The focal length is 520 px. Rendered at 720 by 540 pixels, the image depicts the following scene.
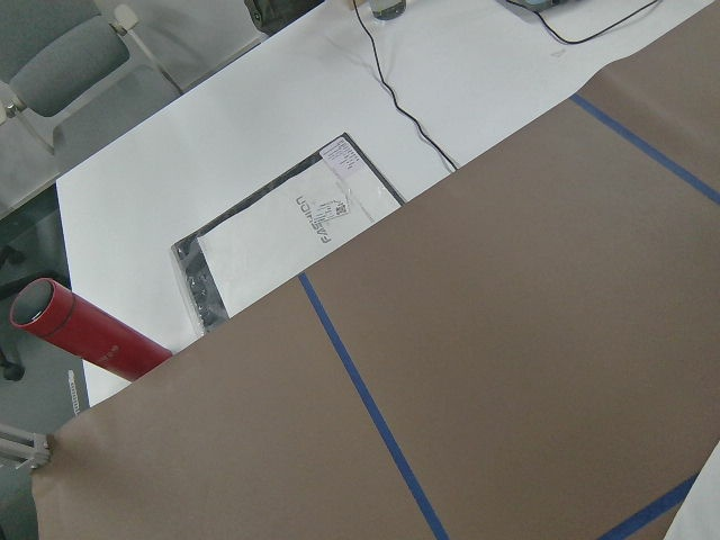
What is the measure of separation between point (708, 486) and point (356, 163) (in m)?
0.63

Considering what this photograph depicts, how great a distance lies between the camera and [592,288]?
1.687 ft

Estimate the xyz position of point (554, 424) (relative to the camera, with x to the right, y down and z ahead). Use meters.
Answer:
(0.172, 0.135, 0.465)

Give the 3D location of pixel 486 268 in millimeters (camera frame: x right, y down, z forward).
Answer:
(136, -5, 565)

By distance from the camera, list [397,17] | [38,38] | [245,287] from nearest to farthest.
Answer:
[245,287], [397,17], [38,38]

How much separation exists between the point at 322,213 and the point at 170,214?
0.31m

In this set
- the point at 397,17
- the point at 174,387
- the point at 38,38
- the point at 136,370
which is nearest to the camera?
the point at 174,387

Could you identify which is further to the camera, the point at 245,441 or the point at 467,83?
the point at 467,83

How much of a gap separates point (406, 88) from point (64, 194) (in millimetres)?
742

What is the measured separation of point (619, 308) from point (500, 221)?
0.16 m

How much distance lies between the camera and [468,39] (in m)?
0.92

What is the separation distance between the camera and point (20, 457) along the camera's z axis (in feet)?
1.99

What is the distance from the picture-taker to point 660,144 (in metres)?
0.57

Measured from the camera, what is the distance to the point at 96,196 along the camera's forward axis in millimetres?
1054

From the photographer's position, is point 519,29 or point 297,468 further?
point 519,29

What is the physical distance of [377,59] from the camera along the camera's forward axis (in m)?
0.98

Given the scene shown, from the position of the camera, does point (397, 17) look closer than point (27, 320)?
No

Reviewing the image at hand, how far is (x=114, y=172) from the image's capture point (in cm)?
107.4

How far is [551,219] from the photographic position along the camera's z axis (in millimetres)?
567

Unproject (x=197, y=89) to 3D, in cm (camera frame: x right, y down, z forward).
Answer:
(-35.3, -39.7, 113.0)

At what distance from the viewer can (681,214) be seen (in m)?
0.52

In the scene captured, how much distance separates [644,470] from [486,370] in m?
0.15

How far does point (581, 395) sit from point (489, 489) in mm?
117
